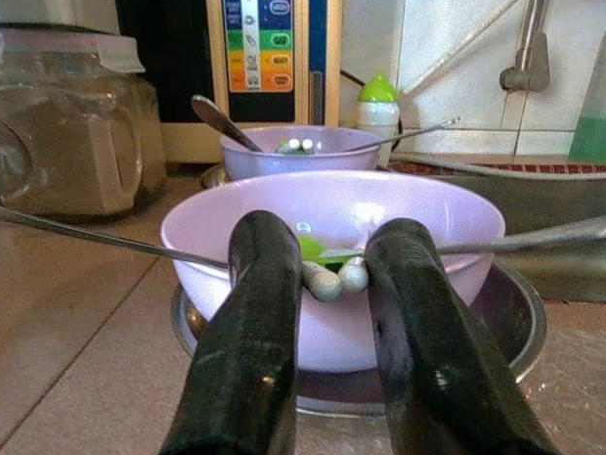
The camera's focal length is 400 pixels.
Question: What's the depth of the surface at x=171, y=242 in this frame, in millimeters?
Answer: Roughly 158 mm.

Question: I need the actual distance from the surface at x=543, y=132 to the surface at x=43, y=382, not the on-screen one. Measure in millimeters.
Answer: Roughly 683 mm.

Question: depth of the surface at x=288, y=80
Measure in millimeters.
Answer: Roughly 417 mm.

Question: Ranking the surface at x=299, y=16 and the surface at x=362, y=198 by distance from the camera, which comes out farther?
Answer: The surface at x=299, y=16.

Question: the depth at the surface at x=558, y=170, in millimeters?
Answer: Roughly 539 mm.

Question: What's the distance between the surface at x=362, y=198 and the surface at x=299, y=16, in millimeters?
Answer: Roughly 252 mm.

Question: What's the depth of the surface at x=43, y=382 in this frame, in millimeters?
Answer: Roughly 176 mm.

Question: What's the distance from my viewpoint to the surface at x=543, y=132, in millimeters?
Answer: Roughly 600 mm.

